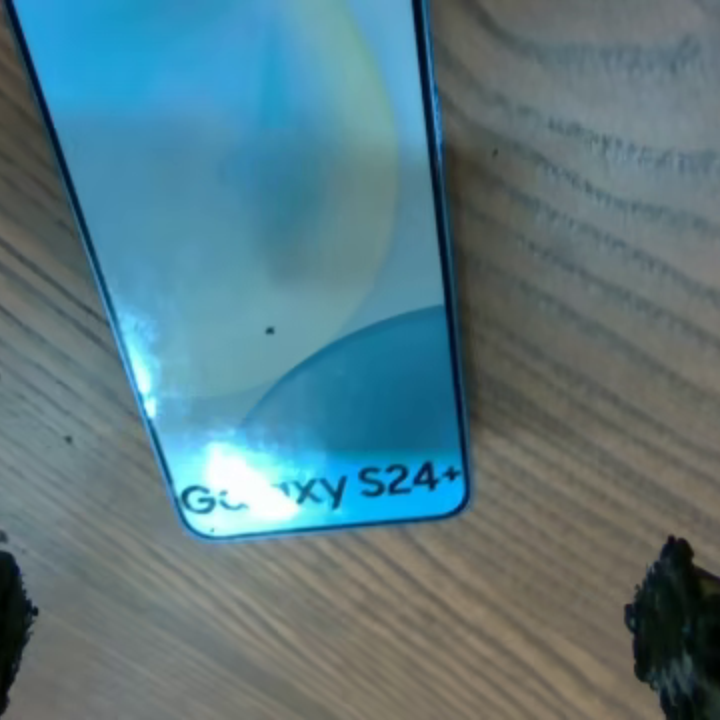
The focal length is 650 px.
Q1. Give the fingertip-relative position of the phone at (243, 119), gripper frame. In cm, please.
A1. Left by 1.8 centimetres / up by 5.9 centimetres / forward by 5.9 centimetres

